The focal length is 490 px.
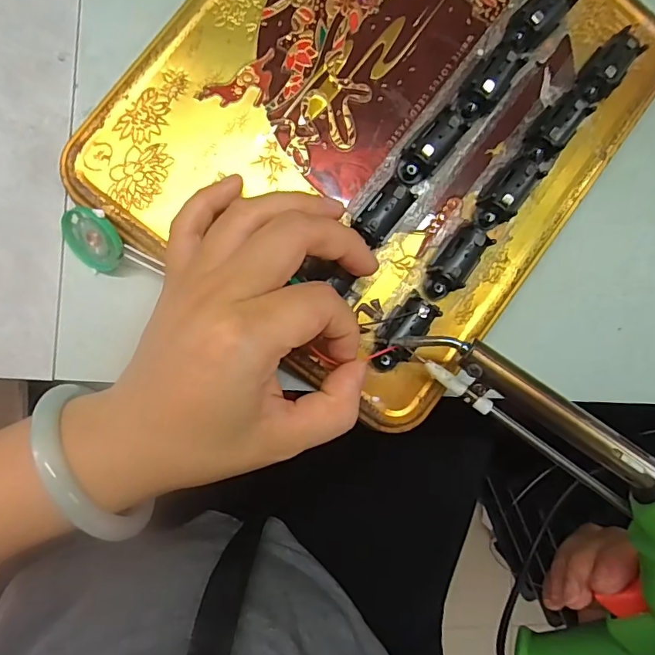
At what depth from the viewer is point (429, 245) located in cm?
21.8

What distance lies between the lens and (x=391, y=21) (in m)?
0.216

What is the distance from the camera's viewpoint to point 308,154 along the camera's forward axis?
0.694 feet

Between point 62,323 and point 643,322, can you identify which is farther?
point 643,322

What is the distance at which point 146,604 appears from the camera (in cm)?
30.9

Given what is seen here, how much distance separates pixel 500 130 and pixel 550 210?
0.044m

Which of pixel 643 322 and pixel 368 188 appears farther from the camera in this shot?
pixel 643 322

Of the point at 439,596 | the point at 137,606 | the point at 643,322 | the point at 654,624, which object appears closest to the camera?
the point at 654,624

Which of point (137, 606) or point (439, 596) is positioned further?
point (439, 596)

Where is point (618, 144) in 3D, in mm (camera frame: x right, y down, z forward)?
(138, -87, 232)

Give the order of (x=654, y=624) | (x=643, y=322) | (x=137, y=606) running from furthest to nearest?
(x=137, y=606) → (x=643, y=322) → (x=654, y=624)

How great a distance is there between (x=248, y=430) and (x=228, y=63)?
155 millimetres

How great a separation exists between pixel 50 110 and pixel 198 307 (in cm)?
12.8

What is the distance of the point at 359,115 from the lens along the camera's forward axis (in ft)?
0.700

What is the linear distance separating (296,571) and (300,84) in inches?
12.55

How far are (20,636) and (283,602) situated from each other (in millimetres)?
161

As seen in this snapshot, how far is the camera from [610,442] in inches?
7.00

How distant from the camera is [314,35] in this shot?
21.2 cm

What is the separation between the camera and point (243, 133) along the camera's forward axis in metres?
0.208

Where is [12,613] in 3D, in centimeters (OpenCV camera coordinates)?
(-20.0, 18.1, 30.9)

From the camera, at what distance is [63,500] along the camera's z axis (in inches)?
6.84

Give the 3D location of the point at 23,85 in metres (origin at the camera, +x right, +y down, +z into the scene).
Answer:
(-0.133, -0.106, 0.209)

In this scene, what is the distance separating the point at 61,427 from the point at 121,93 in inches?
5.45
